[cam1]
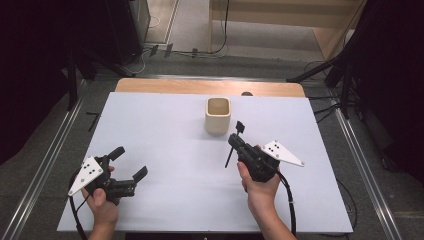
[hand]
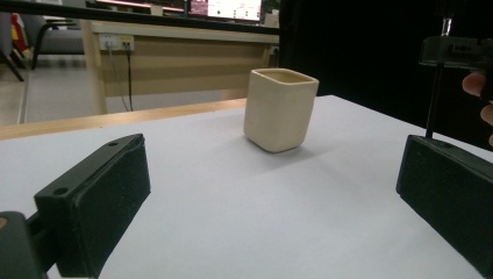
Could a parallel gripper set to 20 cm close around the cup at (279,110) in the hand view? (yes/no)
Yes.
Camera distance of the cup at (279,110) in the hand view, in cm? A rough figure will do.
Looks like 34 cm.
